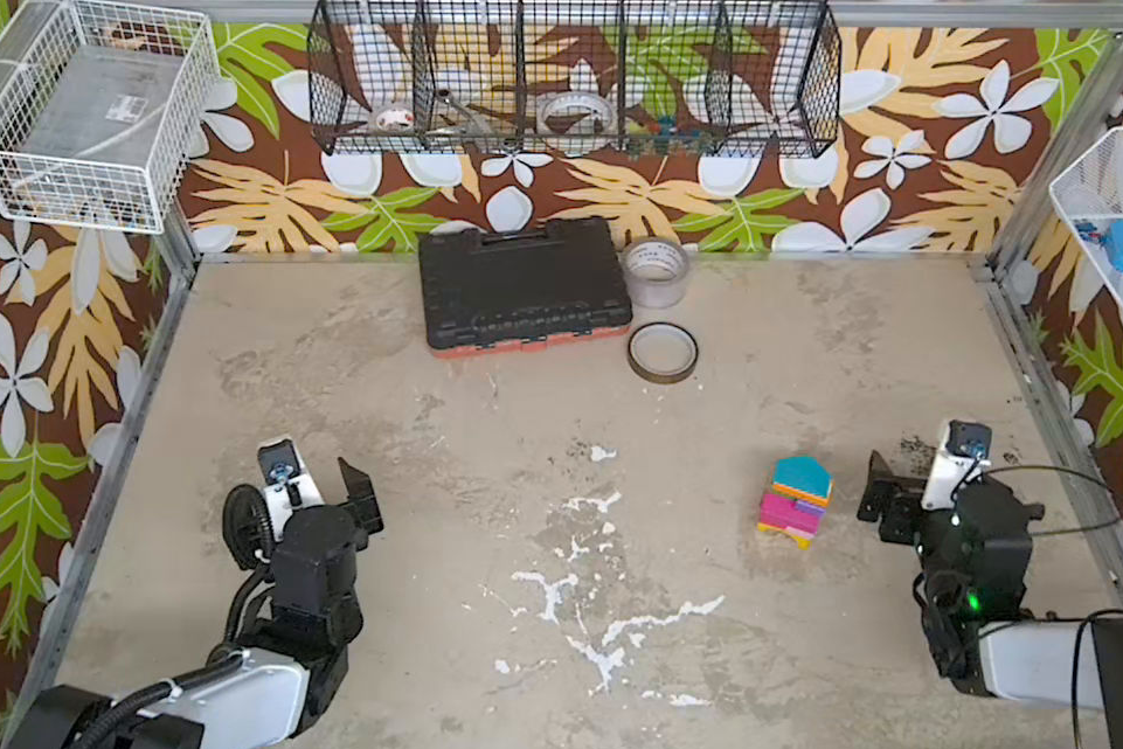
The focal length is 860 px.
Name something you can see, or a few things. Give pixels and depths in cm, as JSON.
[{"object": "magenta wood block", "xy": [774, 511], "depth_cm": 91.7}, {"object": "black wire basket", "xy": [464, 59], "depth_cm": 100.7}, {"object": "white tape roll in basket", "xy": [569, 110], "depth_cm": 100.7}, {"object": "black tool case", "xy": [485, 292], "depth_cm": 113.4}, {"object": "brown tape roll", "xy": [656, 353], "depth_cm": 111.7}]
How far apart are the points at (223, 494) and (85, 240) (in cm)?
34.5
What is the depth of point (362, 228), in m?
1.240
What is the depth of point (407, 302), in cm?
116.8
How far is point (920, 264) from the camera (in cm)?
125.3
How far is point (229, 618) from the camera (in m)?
0.713
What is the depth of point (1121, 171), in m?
1.030
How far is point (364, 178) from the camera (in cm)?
116.2
